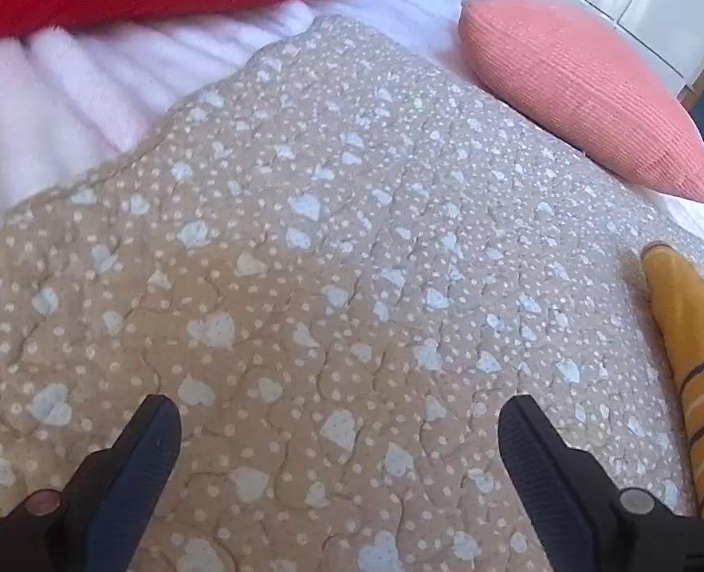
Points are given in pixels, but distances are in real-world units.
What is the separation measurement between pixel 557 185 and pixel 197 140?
13.37 inches

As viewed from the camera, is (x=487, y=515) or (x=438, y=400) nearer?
(x=487, y=515)

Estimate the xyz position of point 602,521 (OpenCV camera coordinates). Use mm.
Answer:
(43, 41, 69)

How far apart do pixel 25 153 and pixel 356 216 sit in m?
0.172

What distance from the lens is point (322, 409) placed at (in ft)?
0.553

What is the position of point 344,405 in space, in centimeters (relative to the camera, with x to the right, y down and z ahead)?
(-0.3, 4.4, 17.5)

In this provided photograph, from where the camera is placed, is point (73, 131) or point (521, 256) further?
point (521, 256)

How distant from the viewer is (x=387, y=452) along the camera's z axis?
169 mm

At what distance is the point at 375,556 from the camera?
13.8 centimetres

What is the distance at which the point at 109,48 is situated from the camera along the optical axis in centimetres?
27.3

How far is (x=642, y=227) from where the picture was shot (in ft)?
1.483

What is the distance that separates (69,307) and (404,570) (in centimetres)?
14.0

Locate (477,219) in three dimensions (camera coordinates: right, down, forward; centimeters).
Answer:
(8.5, -4.4, 32.1)

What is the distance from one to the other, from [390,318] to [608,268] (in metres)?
0.247

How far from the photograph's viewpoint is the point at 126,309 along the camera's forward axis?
0.157 m

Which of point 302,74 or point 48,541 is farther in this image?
point 302,74

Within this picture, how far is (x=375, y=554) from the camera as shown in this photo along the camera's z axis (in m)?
0.139

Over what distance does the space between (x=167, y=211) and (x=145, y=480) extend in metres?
0.134

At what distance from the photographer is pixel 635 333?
0.310 m

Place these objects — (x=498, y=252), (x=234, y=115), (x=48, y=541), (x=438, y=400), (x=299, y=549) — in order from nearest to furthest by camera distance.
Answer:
(x=48, y=541) → (x=299, y=549) → (x=438, y=400) → (x=234, y=115) → (x=498, y=252)

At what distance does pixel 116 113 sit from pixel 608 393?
312 millimetres

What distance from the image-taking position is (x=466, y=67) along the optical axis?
2.007 ft

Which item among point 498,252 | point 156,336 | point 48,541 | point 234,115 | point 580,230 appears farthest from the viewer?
point 580,230
